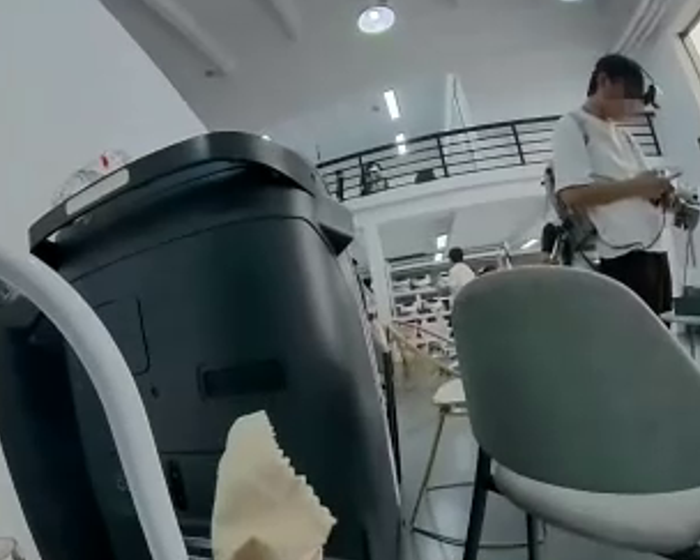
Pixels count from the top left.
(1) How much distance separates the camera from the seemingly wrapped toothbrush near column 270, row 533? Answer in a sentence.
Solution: Seen from the camera, the seemingly wrapped toothbrush near column 270, row 533 lies at a depth of 0.2 ft.
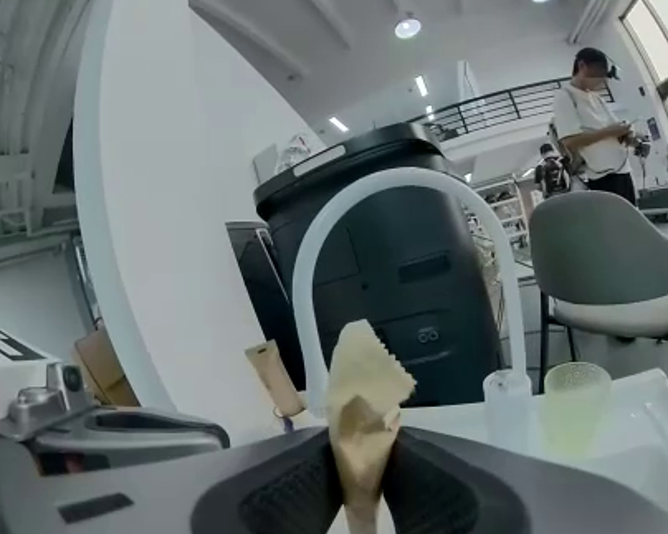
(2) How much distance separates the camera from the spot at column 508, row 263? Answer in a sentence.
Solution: Seen from the camera, the spot at column 508, row 263 lies at a depth of 0.7 ft.
